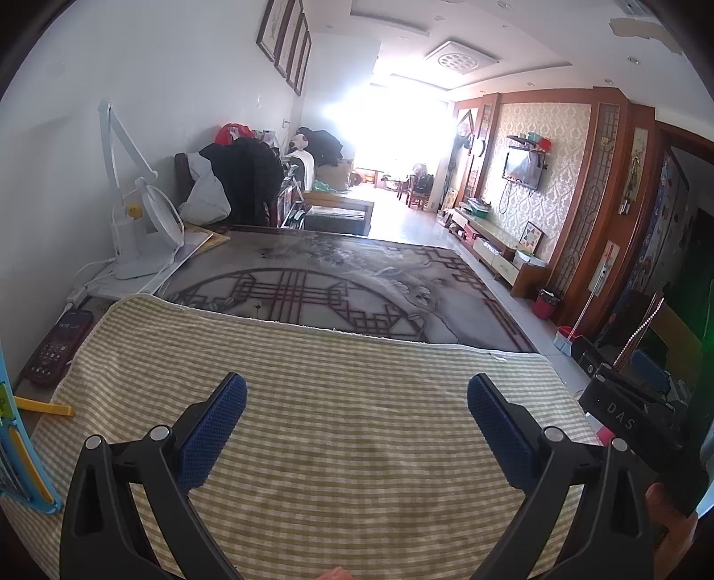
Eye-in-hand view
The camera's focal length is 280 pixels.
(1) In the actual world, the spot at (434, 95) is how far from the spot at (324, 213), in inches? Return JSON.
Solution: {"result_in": 159.5}
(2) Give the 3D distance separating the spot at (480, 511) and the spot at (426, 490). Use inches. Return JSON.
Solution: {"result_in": 2.6}
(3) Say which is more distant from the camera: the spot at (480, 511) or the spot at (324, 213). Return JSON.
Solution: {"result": "spot at (324, 213)"}
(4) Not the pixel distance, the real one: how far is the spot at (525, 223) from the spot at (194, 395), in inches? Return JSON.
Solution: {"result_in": 134.2}
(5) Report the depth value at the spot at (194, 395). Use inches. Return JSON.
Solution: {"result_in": 10.1}
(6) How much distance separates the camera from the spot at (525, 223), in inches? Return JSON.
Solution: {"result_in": 106.2}
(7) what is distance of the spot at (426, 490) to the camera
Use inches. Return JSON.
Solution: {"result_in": 8.4}
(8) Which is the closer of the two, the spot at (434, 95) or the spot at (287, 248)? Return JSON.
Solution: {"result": "spot at (287, 248)"}
